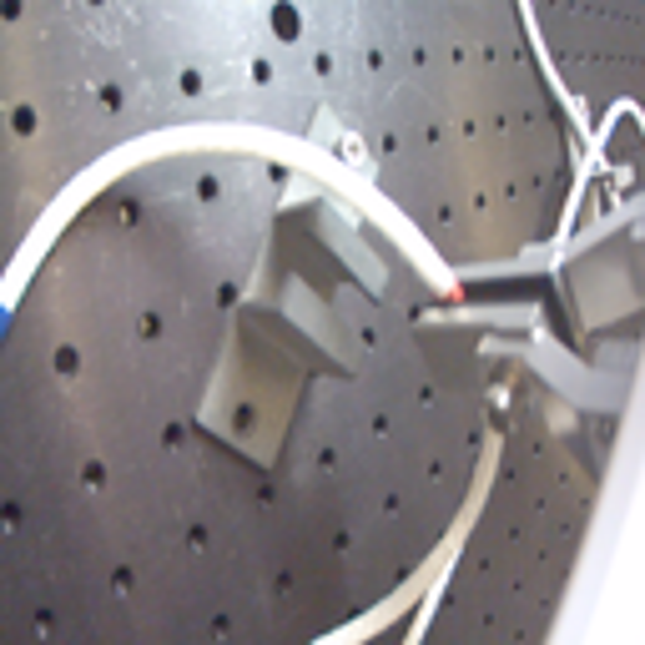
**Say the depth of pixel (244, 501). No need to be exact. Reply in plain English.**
Its depth is about 6 inches.

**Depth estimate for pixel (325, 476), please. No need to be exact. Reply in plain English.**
Depth: 7 inches.

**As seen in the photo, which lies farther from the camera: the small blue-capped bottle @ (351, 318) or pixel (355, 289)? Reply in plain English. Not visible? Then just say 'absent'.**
absent

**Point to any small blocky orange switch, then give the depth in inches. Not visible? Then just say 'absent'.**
absent

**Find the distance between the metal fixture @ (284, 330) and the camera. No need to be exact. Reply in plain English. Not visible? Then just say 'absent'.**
Roughly 6 inches.

